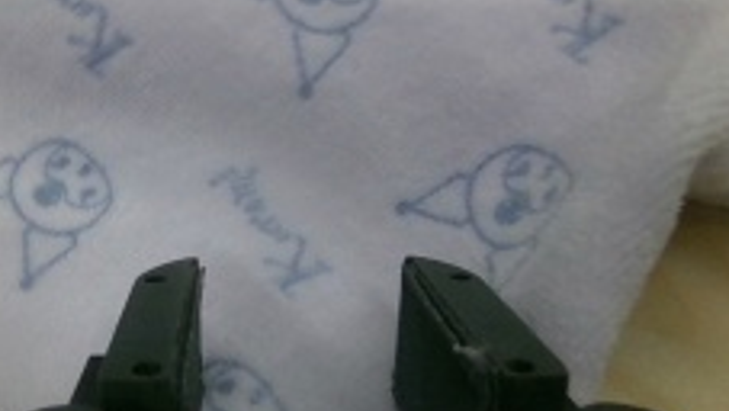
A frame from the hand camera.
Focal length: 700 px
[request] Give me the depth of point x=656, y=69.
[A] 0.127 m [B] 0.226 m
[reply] A
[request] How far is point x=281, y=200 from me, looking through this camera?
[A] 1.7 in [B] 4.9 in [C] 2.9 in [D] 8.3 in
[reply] B
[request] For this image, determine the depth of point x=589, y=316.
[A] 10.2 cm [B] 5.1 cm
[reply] A
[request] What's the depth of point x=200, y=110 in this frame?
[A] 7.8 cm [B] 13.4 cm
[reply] B
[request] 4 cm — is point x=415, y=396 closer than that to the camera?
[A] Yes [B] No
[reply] B
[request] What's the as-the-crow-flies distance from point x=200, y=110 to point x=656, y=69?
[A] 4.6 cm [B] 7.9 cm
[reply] B
